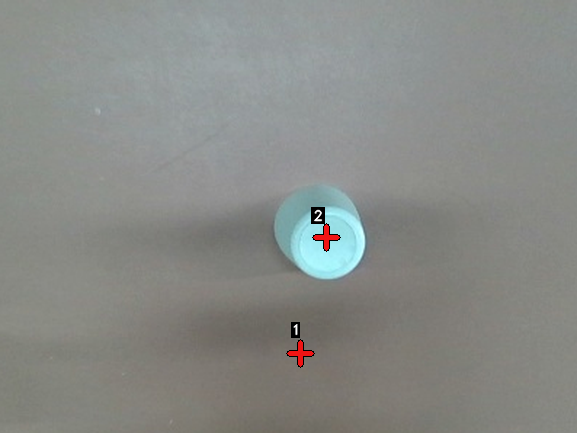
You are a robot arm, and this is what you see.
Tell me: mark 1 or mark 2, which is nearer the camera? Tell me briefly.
Depth-wise, of mark 1 and mark 2, the nearer is mark 2.
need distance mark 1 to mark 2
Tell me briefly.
Straight-line distance, mark 1 to mark 2: 6.0 inches.
